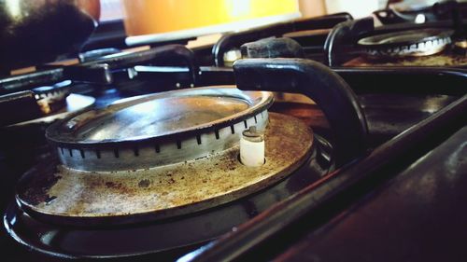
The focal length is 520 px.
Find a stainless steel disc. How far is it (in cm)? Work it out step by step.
Pixel: (162, 183)
Opposite edges: (25, 208), (308, 155)
Apparent span = √((308 − 25)² + (208 − 155)²) = 288 px
Physical span ≈ 9.2 cm
Distance = focal length × physical span ÷ apparent span = 520 × 9.2 ÷ 288 = 16.6 cm
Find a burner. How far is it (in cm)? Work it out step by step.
Pixel: (161, 158)
Opposite edges: (21, 186), (306, 127)
Apparent span = √((306 − 21)² + (186 − 127)²) = 291 px
Physical span ≈ 9.7 cm
Distance = focal length × physical span ÷ apparent span = 520 × 9.7 ÷ 291 = 17.3 cm
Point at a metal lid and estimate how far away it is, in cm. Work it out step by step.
Pixel: (158, 129)
Opposite edges: (51, 142), (270, 104)
Apparent span = √((270 − 51)² + (142 − 104)²) = 222 px
Physical span ≈ 8.3 cm
Distance = focal length × physical span ÷ apparent span = 520 × 8.3 ÷ 222 = 19.4 cm
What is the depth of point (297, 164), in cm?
17.3
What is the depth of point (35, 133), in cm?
25.2
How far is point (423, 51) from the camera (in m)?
0.271
